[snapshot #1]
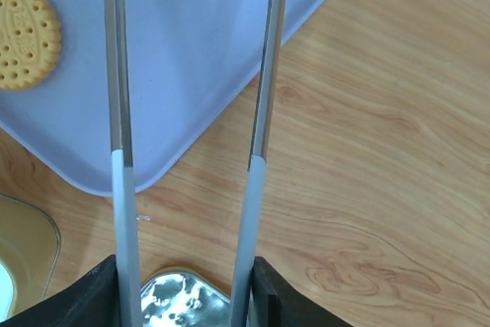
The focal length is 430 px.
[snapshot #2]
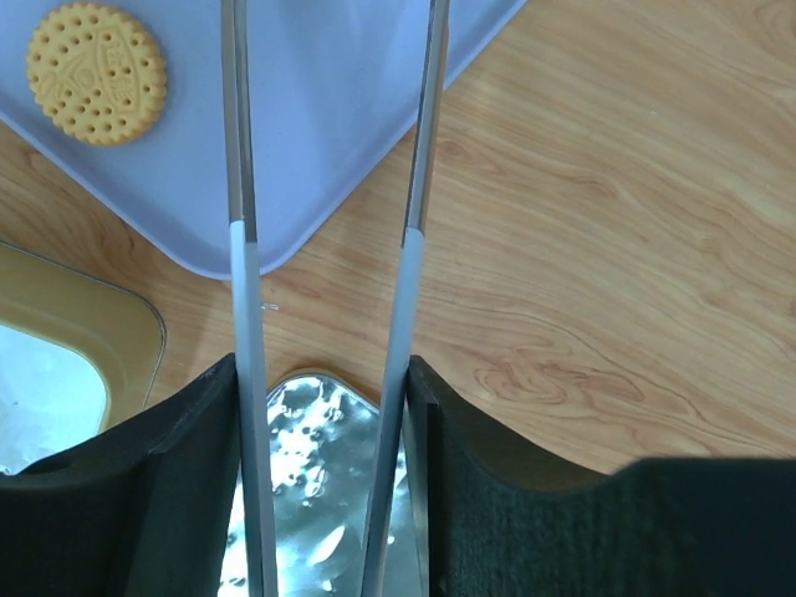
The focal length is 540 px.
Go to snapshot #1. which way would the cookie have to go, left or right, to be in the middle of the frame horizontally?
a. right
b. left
a. right
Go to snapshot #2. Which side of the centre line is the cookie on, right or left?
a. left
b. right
a. left
